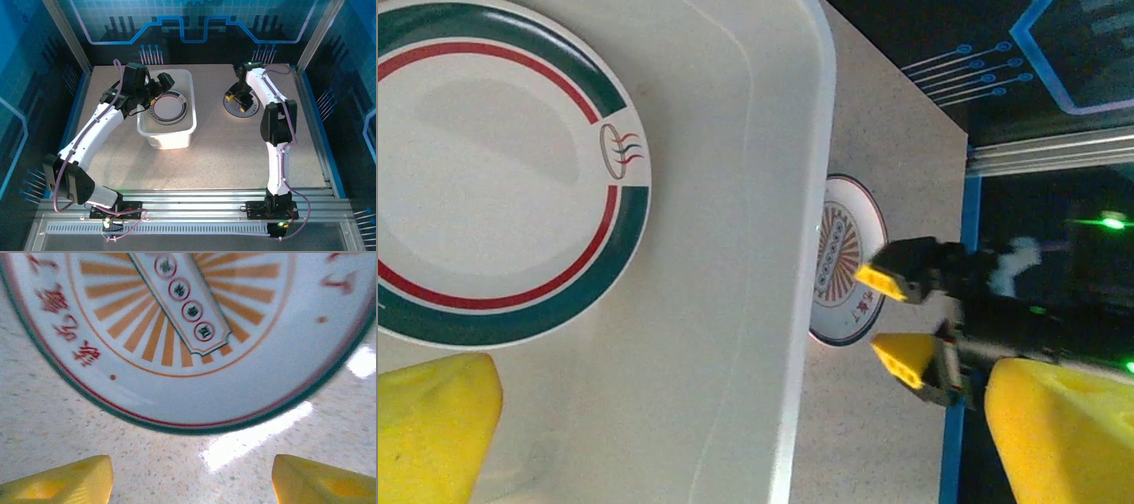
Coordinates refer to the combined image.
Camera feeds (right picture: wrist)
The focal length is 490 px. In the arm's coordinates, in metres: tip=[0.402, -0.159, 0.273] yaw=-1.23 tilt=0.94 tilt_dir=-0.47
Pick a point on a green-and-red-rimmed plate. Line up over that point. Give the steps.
Green-and-red-rimmed plate: pixel (476, 167)
Where the gripper would land: (453, 307)
Gap right in the picture: about 0.008 m
Gap up in the picture: about 0.074 m
Picture right, in the arm's axes = (cos(yaw), sin(yaw)) = (cos(-1.23), sin(-1.23)) = (0.334, -0.942)
Picture up, in the arm's axes = (-sin(yaw), cos(yaw)) = (0.942, 0.334)
Move = gap right * picture right + gap up * picture up = 0.008 * (0.334, -0.942) + 0.074 * (0.942, 0.334) = (0.072, 0.017) m
New position = tip + move = (0.402, -0.159) + (0.072, 0.017) = (0.474, -0.142) m
Length of the move = sqrt(0.072^2 + 0.017^2) = 0.074 m
Lined up already (within 0.02 m)? 0.074 >= 0.02, so no
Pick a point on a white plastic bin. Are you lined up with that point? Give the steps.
White plastic bin: pixel (754, 141)
Where the gripper would land: (453, 307)
Gap right in the picture: about 0.123 m
Gap up in the picture: about 0.089 m
Picture right, in the arm's axes = (cos(yaw), sin(yaw)) = (cos(-1.23), sin(-1.23)) = (0.334, -0.942)
Picture up, in the arm's axes = (-sin(yaw), cos(yaw)) = (0.942, 0.334)
Move = gap right * picture right + gap up * picture up = 0.123 * (0.334, -0.942) + 0.089 * (0.942, 0.334) = (0.125, -0.086) m
New position = tip + move = (0.402, -0.159) + (0.125, -0.086) = (0.527, -0.245) m
Length of the move = sqrt(0.125^2 + (-0.086)^2) = 0.152 m
Lined up (within 0.02 m)? 0.152 >= 0.02, so no
